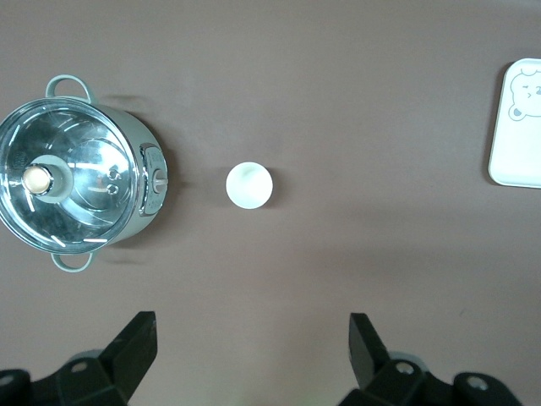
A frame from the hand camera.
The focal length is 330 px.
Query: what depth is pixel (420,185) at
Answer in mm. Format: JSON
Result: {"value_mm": 611}
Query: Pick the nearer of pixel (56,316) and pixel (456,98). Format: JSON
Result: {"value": "pixel (456,98)"}
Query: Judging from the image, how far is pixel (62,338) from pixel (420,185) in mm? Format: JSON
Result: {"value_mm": 790}
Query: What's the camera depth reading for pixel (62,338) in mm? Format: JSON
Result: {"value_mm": 685}
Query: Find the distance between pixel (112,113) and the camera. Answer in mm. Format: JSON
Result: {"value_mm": 518}
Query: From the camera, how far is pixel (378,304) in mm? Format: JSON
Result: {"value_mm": 644}
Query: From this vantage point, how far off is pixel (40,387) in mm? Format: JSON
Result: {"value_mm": 105}
